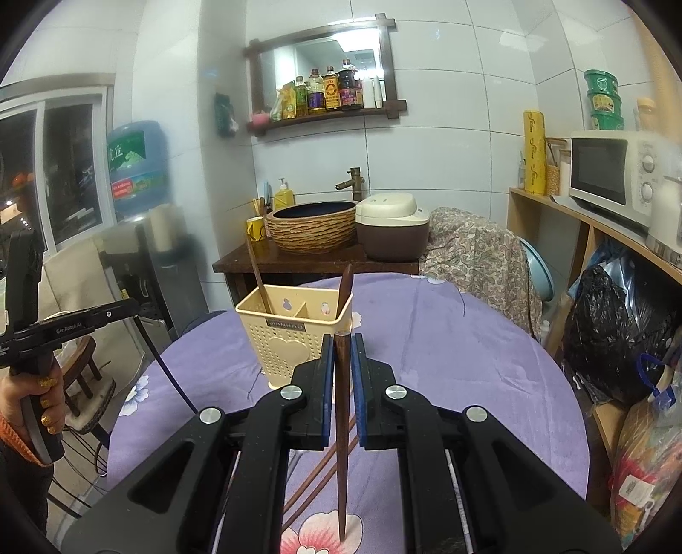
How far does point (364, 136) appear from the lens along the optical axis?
3.573ft

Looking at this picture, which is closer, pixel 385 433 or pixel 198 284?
pixel 385 433

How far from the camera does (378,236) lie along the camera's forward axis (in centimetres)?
77.6

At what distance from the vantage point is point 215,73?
2.651ft

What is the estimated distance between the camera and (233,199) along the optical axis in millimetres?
1103

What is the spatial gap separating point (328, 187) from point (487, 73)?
100.6cm

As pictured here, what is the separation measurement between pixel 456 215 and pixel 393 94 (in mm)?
613

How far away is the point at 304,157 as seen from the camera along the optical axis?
118.6cm

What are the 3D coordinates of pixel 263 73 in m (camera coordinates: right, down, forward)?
(-0.408, -1.048, 1.025)

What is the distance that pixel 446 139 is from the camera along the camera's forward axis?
101.5 cm

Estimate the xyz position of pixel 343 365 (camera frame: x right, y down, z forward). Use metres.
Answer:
(0.001, 0.039, 0.110)

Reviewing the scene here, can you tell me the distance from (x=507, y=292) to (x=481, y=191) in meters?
0.57

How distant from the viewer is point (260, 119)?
1.04 metres

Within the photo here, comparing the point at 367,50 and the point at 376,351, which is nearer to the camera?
the point at 376,351

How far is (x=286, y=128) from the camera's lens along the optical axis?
113.7 cm

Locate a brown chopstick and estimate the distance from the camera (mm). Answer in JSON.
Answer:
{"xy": [341, 447], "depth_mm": 122}

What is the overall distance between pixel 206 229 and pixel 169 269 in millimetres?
237

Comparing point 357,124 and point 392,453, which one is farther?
point 357,124
